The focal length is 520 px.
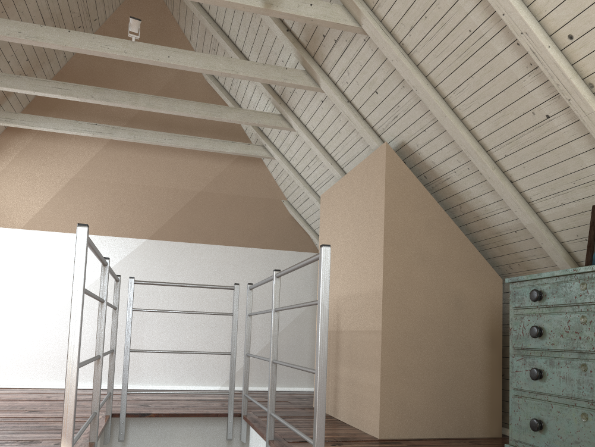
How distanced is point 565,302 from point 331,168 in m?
2.02

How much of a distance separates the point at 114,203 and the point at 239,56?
5.60ft

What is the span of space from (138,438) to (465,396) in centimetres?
211

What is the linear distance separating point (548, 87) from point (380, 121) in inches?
40.1

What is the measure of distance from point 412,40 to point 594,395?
157cm

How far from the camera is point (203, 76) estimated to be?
4126 millimetres

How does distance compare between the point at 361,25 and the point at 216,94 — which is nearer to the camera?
the point at 361,25

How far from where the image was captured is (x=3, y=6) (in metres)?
3.01

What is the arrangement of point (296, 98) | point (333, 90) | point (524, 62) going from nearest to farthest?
point (524, 62) → point (333, 90) → point (296, 98)

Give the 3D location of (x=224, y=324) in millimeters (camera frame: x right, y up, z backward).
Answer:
(-656, -897, -4610)

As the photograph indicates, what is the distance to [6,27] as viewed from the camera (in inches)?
104

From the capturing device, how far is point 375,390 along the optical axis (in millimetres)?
2613

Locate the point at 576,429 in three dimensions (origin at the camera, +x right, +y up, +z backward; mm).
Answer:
(917, -671, -1644)

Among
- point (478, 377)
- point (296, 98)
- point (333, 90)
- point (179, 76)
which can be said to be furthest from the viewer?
point (179, 76)

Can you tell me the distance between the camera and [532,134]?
2170 millimetres

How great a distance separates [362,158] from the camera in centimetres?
327

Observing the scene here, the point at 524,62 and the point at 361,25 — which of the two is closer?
the point at 524,62

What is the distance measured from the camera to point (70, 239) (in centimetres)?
443

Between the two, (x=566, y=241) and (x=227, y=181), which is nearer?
(x=566, y=241)

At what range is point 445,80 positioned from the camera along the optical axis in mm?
2339

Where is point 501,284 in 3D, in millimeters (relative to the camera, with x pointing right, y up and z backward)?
(1124, -334, -2865)

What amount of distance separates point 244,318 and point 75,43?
2.68m

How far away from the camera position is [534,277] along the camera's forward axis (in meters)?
1.94
